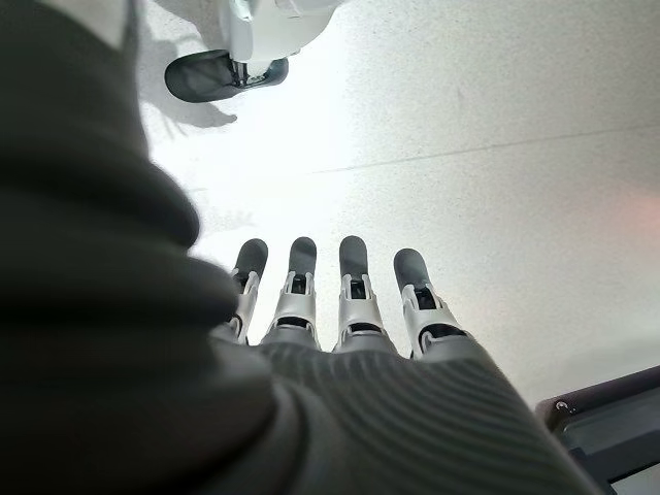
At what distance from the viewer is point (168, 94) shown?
0.471 meters

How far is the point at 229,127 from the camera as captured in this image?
501 millimetres

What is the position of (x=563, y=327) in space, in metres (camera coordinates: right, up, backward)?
(0.605, -0.236, -0.788)

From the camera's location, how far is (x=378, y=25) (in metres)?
0.499

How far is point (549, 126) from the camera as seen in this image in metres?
0.606

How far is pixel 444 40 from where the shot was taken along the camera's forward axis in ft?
1.720

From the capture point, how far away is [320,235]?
58.6 centimetres

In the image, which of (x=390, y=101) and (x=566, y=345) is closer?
(x=390, y=101)

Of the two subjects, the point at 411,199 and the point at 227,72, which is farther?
the point at 411,199

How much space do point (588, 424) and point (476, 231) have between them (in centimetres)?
69.0

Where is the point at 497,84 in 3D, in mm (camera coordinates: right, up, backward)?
(322, 243, -564)

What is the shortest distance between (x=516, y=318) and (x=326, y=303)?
0.453 m

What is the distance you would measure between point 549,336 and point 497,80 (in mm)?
610

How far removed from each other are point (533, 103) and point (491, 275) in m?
0.338

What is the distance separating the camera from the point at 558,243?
0.698 meters

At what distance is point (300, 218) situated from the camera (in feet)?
1.868

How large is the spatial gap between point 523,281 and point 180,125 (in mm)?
742

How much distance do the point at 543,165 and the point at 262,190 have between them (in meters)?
0.534

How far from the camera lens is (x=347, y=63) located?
50.7 centimetres

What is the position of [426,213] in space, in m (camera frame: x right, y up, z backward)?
(0.225, 0.026, -0.618)

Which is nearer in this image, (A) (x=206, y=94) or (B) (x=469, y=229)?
(A) (x=206, y=94)
